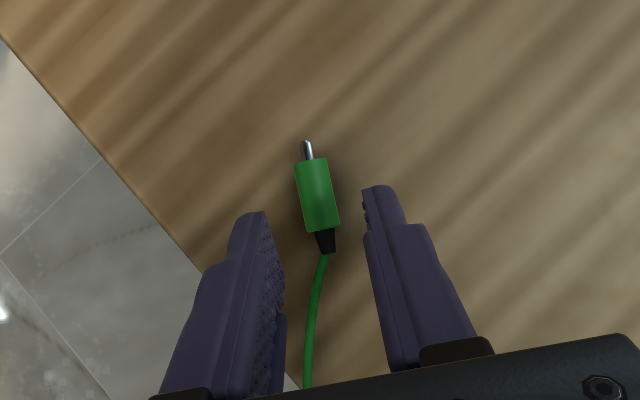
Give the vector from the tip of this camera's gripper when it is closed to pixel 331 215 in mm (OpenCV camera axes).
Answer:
(4, -6, 21)

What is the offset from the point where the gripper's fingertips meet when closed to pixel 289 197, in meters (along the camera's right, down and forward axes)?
(-0.013, -0.013, 0.035)

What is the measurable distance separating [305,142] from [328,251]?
45mm

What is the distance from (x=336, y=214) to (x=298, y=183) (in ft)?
0.07

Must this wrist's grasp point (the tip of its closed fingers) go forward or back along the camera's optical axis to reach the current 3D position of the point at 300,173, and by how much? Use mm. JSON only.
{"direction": "forward", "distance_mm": 22}

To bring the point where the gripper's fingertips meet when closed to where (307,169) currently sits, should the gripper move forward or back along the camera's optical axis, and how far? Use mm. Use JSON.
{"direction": "forward", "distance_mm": 20}

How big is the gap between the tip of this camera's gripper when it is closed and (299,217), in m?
0.04

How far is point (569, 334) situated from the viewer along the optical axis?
0.575 feet

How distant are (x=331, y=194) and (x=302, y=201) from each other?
12mm

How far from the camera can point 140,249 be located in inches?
42.39

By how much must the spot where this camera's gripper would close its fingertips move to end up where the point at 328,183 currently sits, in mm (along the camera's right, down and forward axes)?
(3, -18, 23)

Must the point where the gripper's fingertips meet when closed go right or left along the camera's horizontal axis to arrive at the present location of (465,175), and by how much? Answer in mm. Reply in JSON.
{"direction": "right", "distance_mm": 60}

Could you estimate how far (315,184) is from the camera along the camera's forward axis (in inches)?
6.81

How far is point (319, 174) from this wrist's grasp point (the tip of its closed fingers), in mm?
30

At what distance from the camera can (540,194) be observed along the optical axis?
7.02 inches

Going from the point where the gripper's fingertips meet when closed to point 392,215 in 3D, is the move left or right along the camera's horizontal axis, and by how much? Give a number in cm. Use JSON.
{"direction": "right", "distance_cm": 2.0}

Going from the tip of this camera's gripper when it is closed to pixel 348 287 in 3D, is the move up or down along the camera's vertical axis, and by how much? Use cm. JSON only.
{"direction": "down", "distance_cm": 2.5}

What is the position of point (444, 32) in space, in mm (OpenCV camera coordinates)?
(52, -70, 184)

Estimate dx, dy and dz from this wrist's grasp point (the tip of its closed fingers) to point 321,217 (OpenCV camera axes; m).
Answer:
(0.000, -0.005, 0.019)

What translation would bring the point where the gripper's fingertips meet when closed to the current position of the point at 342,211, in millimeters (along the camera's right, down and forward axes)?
(9, -7, 32)
